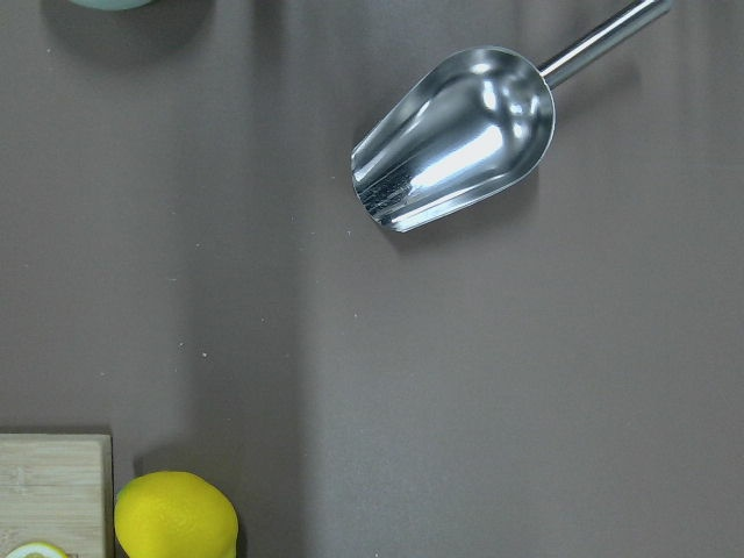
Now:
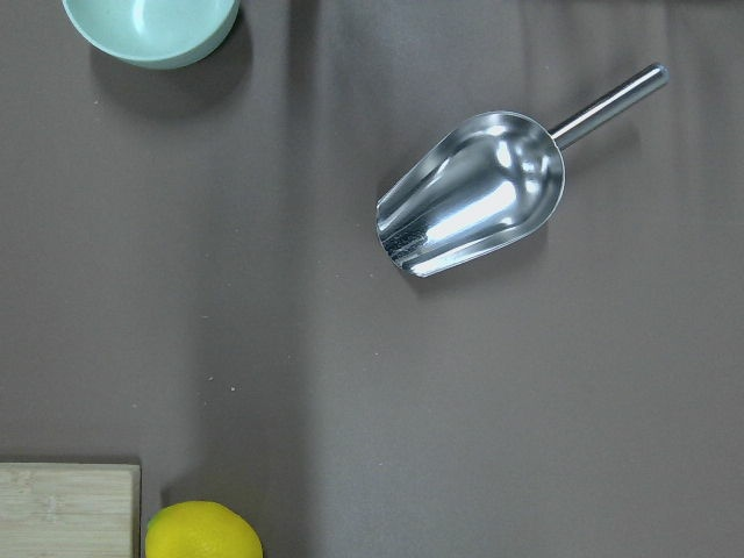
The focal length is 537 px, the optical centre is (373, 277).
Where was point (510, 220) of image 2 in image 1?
[497, 167]
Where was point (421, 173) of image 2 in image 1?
[400, 117]
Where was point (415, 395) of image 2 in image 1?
[397, 358]
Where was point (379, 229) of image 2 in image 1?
[355, 180]
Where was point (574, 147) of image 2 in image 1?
[566, 84]
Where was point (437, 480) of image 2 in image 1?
[422, 446]
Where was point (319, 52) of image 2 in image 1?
out of view
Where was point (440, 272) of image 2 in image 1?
[421, 226]
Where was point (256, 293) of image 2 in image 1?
[226, 253]
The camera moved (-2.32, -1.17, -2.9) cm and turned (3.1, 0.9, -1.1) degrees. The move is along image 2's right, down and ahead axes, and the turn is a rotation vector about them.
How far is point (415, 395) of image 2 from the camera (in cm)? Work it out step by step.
Same point in image 1: (397, 358)
Lens distortion: small
With the camera's turn undone = (397, 358) rotated by (-3.1, -0.9, 1.1) degrees = (387, 388)
Shift in x = 387 - 415 = -28 px
Pixels from centre = 387 - 373 = 14 px
Depth = (focal length * move right - pixels from centre * move ahead) / shift = (537 * (-2.32) - 14 * (-2.9)) / (-28) = (-1245.84 - (-40.6)) / (-28) = -1205.24 / (-28) = 43.0 cm
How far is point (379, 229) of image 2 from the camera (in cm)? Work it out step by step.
Same point in image 1: (355, 180)
Lens distortion: small
With the camera's turn undone = (355, 180) rotated by (-3.1, -0.9, 1.1) degrees = (348, 209)
Shift in x = 348 - 379 = -31 px
Pixels from centre = 348 - 373 = -25 px
Depth = (focal length * move right - pixels from centre * move ahead) / shift = (537 * (-2.32) - (-25) * (-2.9)) / (-31) = (-1245.84 - 72.5) / (-31) = -1318.34 / (-31) = 42.5 cm
